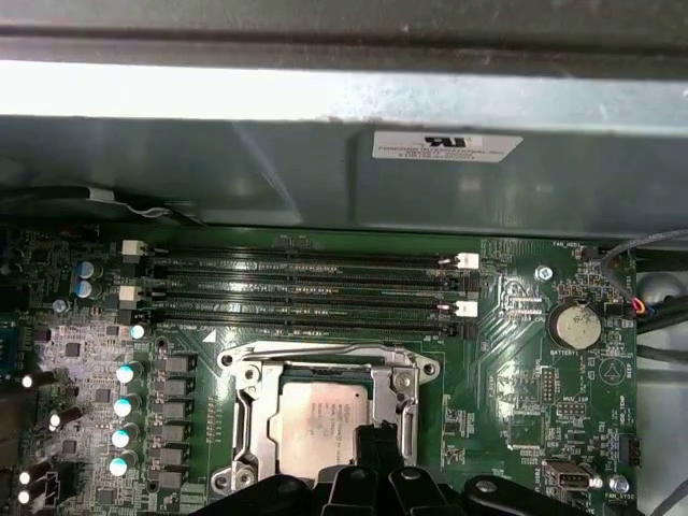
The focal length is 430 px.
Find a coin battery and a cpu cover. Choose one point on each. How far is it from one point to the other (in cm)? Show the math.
Coin battery: pixel (576, 324), depth ≈ 19.1 cm
Cpu cover: pixel (401, 378), depth ≈ 19.1 cm
Difference across the image ≈ 8.3 cm
Depth difference = 19.1 − 19.1 = 0.0 cm
Total distance = √(difference across the image² + depth difference²) = √(8.3² + 0.0²) = 8.3 cm
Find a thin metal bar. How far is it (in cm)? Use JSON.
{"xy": [323, 352], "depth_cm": 19.5}
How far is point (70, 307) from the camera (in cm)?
20.2
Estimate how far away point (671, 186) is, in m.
0.113
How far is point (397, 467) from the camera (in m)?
0.118
